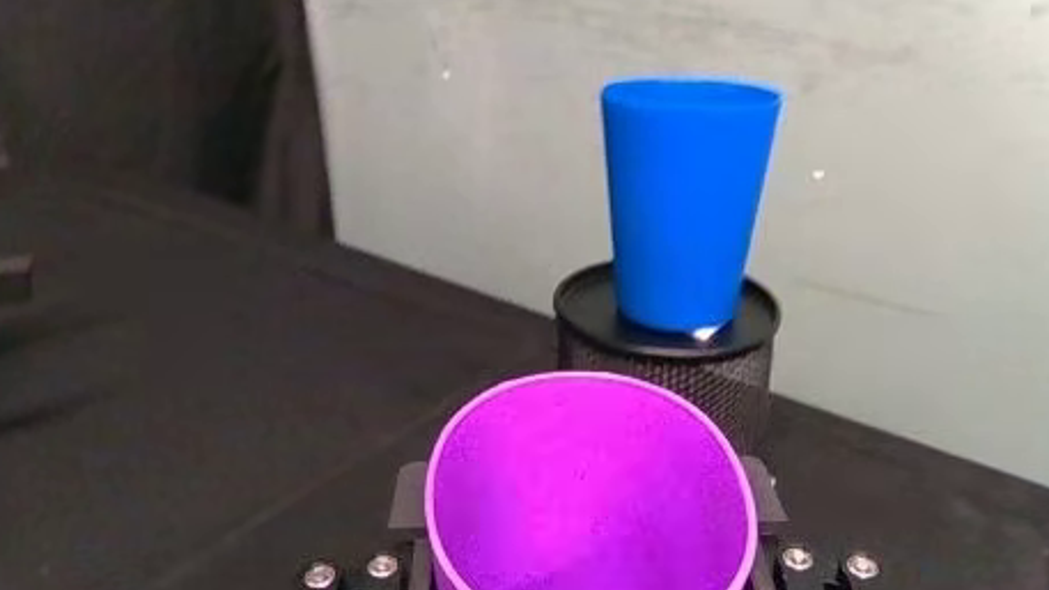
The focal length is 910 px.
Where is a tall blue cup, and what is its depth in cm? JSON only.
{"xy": [687, 141], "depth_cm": 29.1}
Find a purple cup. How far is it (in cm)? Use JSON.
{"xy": [591, 508], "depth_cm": 16.9}
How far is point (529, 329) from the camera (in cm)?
53.4
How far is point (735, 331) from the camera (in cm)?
31.6
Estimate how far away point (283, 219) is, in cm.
109.2
